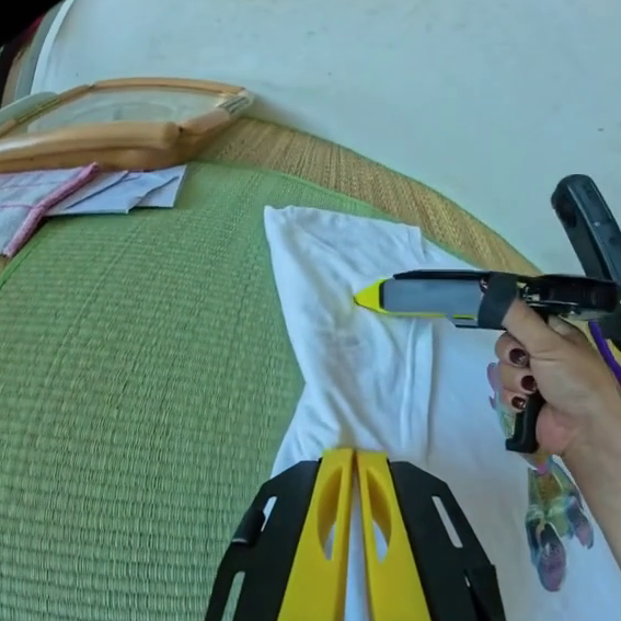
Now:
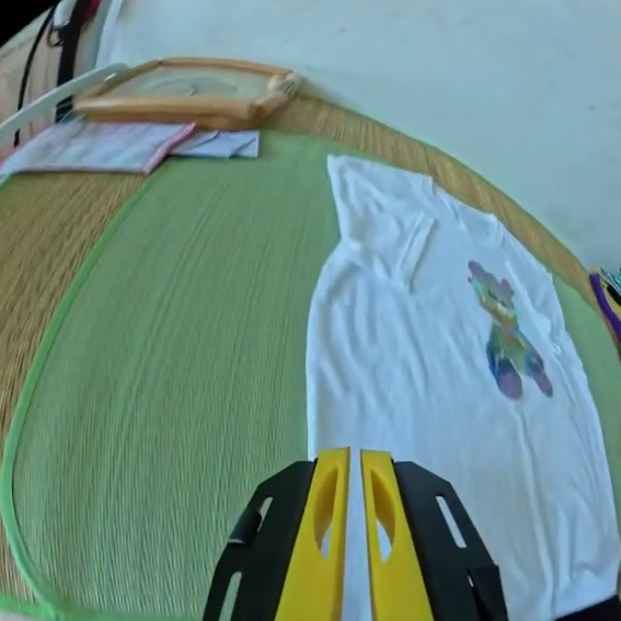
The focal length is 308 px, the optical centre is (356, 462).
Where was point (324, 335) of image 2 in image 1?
hidden
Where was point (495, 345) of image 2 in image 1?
[533, 487]
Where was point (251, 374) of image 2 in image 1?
out of view
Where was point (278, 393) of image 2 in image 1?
out of view
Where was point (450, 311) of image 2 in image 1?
[480, 456]
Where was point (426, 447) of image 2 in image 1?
out of view
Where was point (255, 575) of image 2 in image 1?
on the gripper
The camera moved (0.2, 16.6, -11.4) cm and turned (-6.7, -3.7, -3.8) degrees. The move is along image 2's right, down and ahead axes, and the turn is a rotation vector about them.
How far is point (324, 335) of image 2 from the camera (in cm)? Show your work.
Match in image 1: hidden, so can't triangulate
Depth by eye ~ 26.7 cm
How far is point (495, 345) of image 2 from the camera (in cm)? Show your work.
Match in image 1: (533, 487)
Lens distortion: too large to triangulate
Depth by eye ~ 38.0 cm
